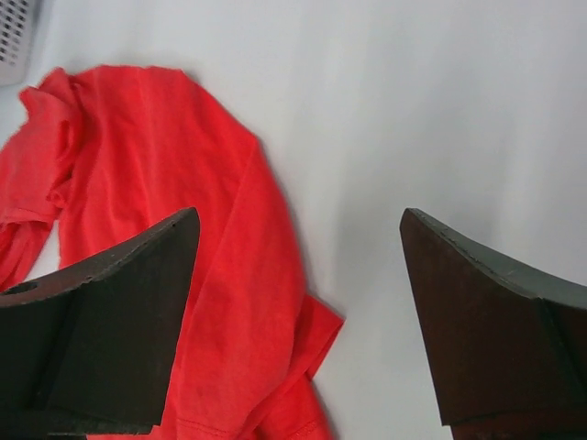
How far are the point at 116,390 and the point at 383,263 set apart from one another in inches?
6.94

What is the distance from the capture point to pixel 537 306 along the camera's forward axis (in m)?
0.07

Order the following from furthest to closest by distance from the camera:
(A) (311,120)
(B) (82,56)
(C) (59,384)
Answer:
(B) (82,56) > (A) (311,120) > (C) (59,384)

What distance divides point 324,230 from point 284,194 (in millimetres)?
39

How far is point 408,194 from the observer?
0.23 meters

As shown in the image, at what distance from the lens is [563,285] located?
0.256ft

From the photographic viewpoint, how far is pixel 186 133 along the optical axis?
28.0 cm

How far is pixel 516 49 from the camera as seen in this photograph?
0.707ft

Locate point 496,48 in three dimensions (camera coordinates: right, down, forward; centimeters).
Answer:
(12.4, -10.8, 22.0)

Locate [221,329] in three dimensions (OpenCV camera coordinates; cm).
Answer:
(-4.9, 6.9, 23.0)

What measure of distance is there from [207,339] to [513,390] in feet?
0.62

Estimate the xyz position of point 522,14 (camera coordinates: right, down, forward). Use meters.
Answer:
(0.138, -0.128, 0.218)

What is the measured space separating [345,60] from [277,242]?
0.463 feet

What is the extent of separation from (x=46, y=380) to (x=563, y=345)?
93mm

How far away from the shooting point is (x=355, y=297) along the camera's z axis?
0.23m

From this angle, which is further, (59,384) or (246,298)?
(246,298)

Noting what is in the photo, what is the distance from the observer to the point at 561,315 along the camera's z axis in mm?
62

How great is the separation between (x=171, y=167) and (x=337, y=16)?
171 mm

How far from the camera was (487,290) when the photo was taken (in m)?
0.09

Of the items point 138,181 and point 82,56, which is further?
point 82,56

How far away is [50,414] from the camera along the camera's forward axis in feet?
0.21

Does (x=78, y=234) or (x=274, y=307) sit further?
(x=78, y=234)

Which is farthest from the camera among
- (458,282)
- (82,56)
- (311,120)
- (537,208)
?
(82,56)
